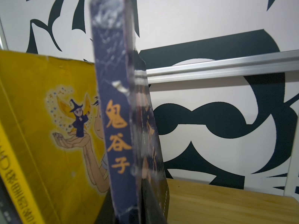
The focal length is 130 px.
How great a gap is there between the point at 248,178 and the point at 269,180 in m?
0.04

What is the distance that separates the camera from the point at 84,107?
100 millimetres

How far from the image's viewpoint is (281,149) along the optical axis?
11.51 inches

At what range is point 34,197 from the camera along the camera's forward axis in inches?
2.43

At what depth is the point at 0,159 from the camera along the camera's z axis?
0.187 feet

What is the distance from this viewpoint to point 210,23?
26.2cm

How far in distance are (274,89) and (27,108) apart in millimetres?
372

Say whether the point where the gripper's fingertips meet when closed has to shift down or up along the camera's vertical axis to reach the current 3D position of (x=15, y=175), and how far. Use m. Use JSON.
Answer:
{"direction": "up", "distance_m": 0.020}

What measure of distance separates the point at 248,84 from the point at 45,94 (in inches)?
13.15

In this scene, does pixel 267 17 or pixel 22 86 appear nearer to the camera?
pixel 22 86

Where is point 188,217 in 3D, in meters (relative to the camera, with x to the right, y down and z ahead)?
(0.054, 0.140, 0.184)

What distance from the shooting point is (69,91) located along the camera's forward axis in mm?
91

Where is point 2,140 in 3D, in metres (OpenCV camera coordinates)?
(-0.075, 0.014, 0.056)

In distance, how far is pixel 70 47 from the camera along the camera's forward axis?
32.9 cm

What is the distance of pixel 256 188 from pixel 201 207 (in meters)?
0.21

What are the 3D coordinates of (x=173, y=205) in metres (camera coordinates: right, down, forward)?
(0.036, 0.137, 0.199)

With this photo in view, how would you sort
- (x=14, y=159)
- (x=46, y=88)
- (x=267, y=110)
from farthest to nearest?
1. (x=267, y=110)
2. (x=46, y=88)
3. (x=14, y=159)

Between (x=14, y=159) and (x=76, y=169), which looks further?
(x=76, y=169)

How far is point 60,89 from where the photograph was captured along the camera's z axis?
0.09m

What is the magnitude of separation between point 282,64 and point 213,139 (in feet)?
0.56

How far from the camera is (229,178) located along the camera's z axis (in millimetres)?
326

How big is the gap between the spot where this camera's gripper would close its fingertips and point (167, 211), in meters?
0.12

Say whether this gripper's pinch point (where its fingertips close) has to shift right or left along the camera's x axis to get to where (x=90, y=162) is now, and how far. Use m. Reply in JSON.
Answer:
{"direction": "left", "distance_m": 0.036}

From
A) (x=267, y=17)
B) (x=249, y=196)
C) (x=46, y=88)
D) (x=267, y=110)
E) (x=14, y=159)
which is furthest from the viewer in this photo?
(x=267, y=110)

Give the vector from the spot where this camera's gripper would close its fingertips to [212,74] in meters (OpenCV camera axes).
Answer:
(0.128, -0.117, 0.160)

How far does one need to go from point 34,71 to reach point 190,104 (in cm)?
28.8

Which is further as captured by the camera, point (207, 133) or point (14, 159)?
point (207, 133)
